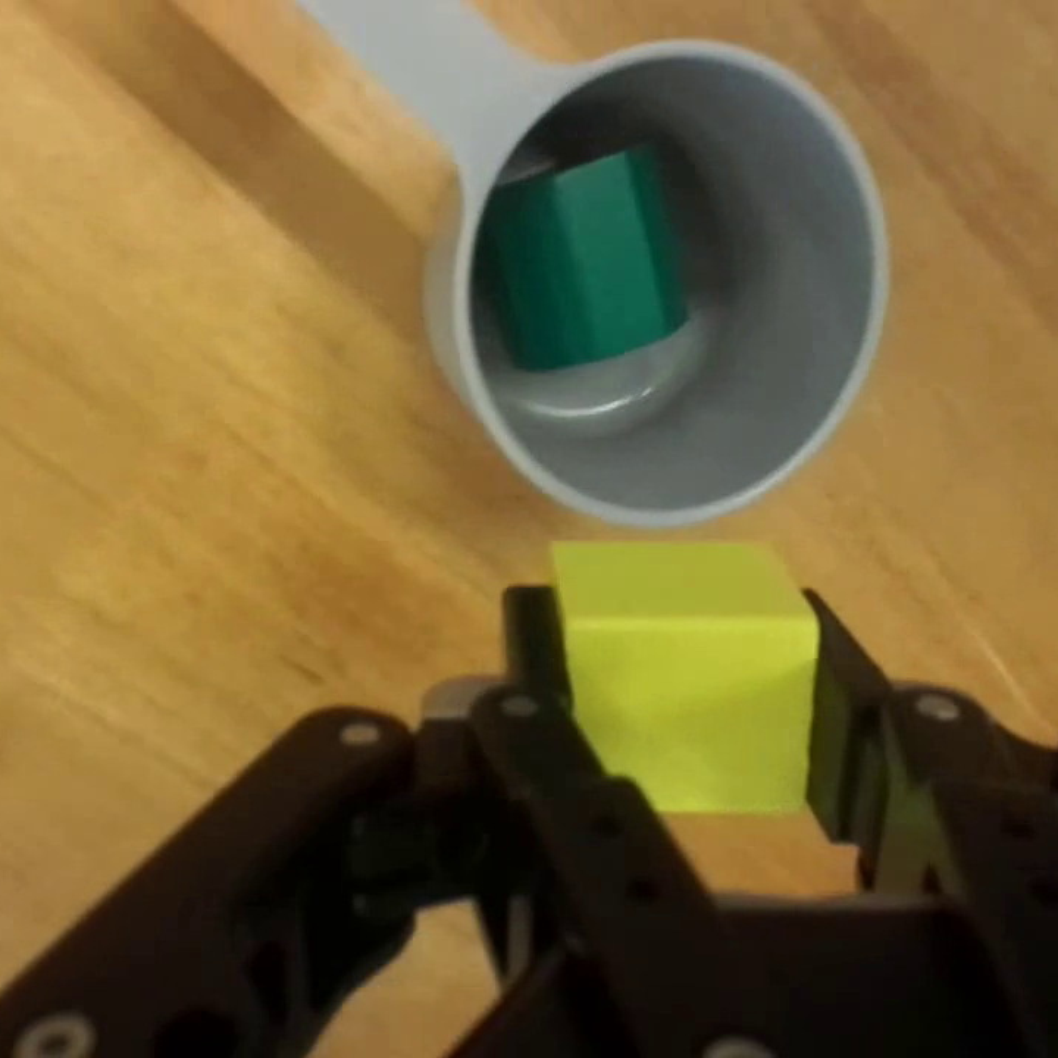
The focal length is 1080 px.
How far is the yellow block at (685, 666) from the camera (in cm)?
16.1
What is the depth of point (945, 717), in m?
0.124
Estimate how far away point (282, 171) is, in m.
0.231
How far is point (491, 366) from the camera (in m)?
0.249
